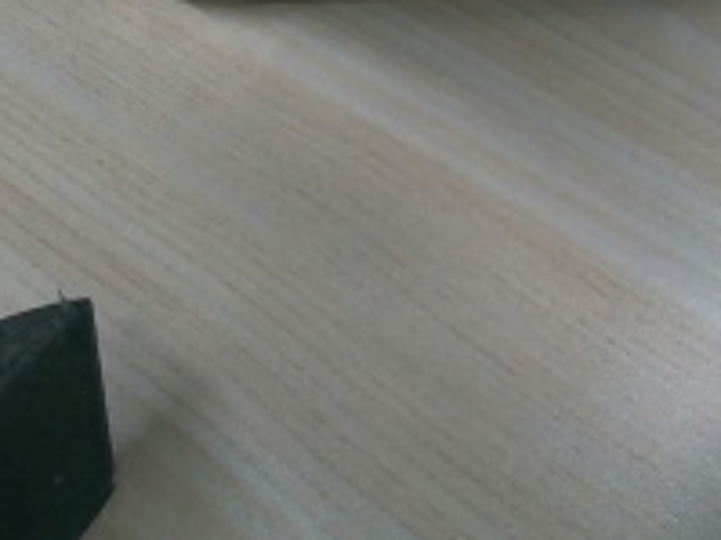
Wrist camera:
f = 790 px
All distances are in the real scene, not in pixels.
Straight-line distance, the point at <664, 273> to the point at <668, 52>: 4cm.
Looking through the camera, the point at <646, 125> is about 12cm away.
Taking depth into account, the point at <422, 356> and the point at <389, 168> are 3cm apart.
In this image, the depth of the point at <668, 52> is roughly 12cm.
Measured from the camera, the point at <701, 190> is 11cm away.
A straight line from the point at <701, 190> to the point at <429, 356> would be 5cm long.
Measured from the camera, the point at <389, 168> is 12cm away.
